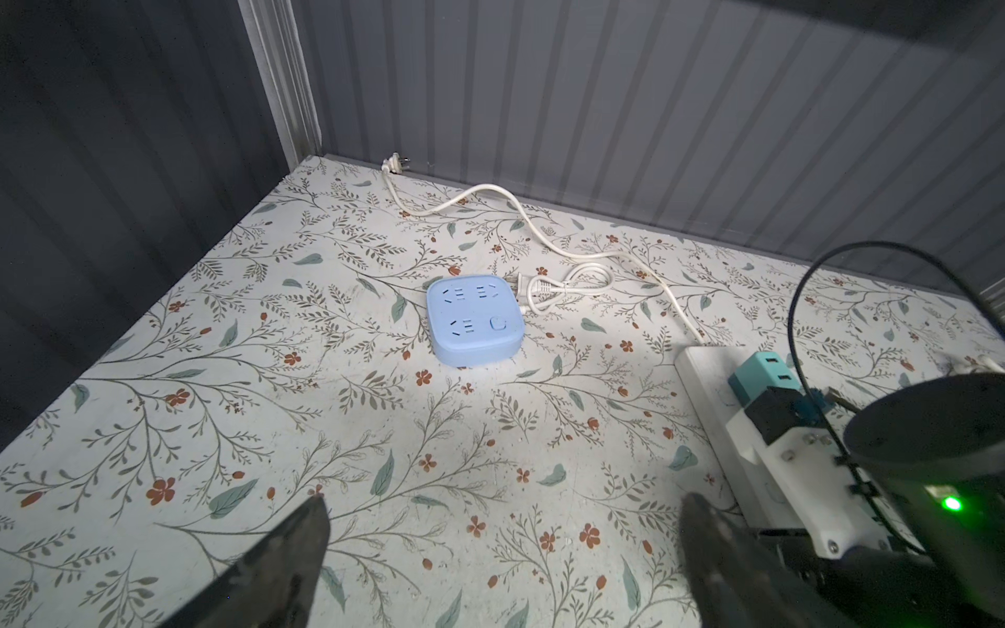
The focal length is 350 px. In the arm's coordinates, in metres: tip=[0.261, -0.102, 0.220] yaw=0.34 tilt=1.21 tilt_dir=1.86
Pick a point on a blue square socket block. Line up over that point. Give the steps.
Blue square socket block: pixel (476, 319)
Spot straight below the gripper: (457, 605)
Offset right in the picture ≈ 0.001 m
Offset up in the picture ≈ 0.220 m
Picture right, in the arm's axes = (cos(yaw), sin(yaw)) = (cos(0.34), sin(0.34)) = (0.943, 0.333)
Picture up, in the arm's axes = (-sin(yaw), cos(yaw)) = (-0.333, 0.943)
Move = offset right × picture right + offset up × picture up = 0.001 × (0.943, 0.333) + 0.220 × (-0.333, 0.943) = (-0.072, 0.208) m
Goal = tip + move = (0.261, -0.102) + (-0.072, 0.208) = (0.189, 0.106) m
Length of the move = √((-0.072)² + 0.208²) = 0.220 m
Already lined up (within 0.02 m)? 0.220 ≥ 0.02, so no
